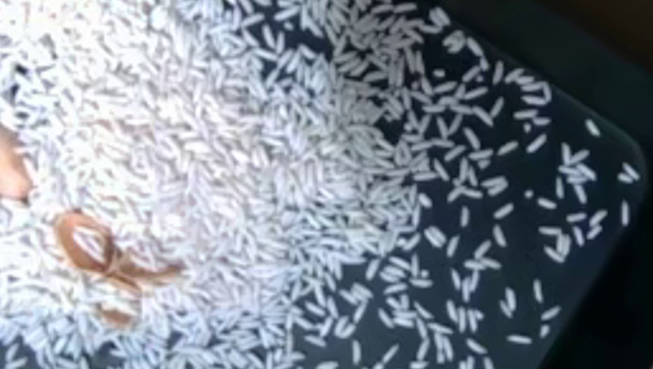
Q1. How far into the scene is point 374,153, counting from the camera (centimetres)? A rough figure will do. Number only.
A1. 23

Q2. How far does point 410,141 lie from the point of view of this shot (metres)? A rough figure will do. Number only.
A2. 0.23

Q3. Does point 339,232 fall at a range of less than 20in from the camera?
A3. Yes.

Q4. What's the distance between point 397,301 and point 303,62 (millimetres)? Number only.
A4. 72

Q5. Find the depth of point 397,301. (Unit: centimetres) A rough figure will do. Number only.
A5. 24

